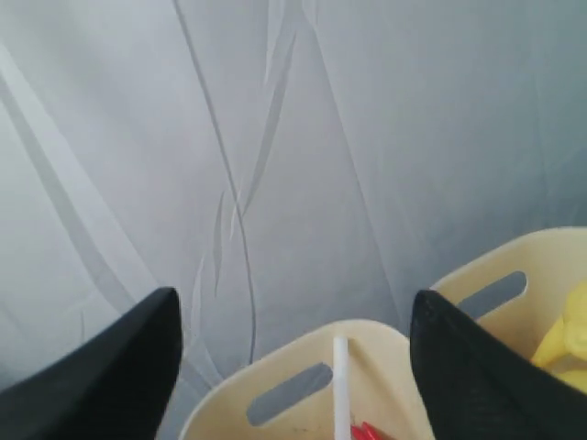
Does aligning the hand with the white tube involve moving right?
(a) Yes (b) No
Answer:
(a) Yes
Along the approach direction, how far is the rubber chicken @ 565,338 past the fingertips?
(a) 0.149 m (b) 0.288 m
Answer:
(a) 0.149 m
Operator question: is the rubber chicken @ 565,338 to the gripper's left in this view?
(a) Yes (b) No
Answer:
(b) No
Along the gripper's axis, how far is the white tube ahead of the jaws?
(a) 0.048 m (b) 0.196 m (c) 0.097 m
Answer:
(b) 0.196 m
